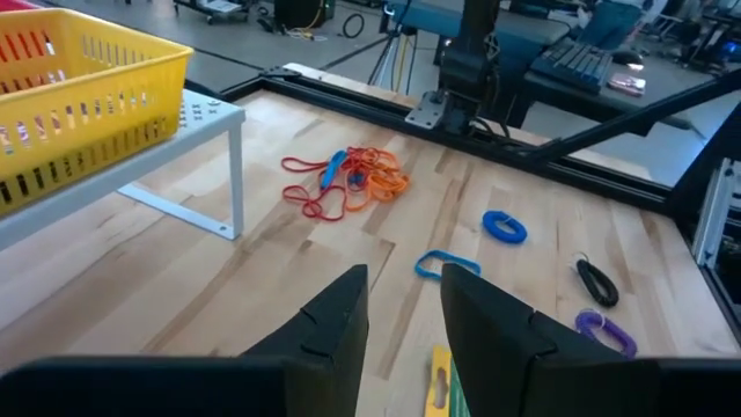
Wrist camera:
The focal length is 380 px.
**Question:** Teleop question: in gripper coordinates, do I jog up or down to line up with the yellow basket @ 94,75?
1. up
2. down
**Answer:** 1

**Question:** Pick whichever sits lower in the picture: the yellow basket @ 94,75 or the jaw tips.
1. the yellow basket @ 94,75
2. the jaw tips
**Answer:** 2

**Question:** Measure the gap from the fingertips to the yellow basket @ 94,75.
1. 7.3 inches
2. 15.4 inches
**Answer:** 1

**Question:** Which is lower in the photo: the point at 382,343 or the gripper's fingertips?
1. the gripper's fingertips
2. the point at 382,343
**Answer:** 2

